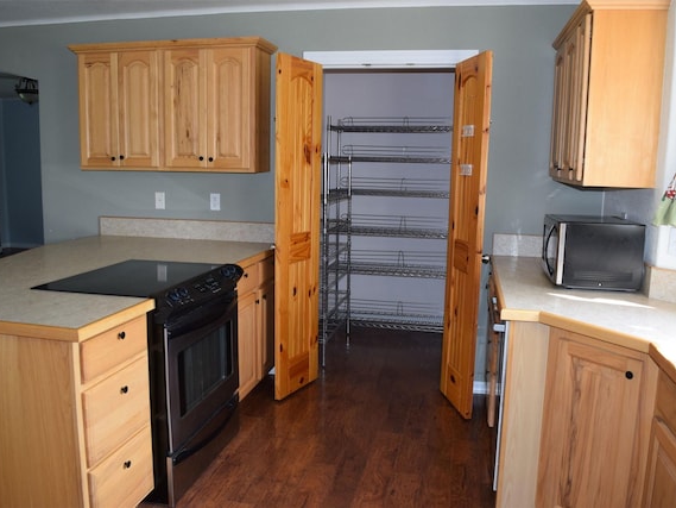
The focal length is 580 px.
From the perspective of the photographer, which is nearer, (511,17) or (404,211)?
(511,17)

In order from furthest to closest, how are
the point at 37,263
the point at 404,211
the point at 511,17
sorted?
the point at 404,211 → the point at 511,17 → the point at 37,263

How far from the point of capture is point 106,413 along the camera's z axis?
2.01 metres

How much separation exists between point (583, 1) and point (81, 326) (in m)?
2.35

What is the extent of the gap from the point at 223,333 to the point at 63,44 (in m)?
2.49

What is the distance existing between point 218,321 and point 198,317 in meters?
0.21

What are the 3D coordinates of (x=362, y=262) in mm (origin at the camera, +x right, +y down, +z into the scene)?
(225, 75, 5252)

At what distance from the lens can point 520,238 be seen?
139 inches

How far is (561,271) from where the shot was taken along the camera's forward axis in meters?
2.61

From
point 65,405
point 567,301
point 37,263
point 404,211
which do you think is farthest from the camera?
point 404,211

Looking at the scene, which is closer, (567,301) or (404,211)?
(567,301)

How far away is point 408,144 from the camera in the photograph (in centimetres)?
510

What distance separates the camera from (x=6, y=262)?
2894mm

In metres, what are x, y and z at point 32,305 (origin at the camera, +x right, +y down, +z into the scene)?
(-1.07, 0.18, 2.05)

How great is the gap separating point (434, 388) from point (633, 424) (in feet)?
6.18

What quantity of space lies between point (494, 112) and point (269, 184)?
148 centimetres

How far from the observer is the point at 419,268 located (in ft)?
16.1

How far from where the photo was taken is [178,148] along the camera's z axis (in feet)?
11.6

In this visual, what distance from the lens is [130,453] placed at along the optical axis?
2163mm

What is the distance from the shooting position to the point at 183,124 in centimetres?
349

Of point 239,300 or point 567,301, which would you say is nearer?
point 567,301

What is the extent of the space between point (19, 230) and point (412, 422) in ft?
25.3

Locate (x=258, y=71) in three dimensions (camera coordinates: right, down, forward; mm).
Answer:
(-469, -1071, 3443)
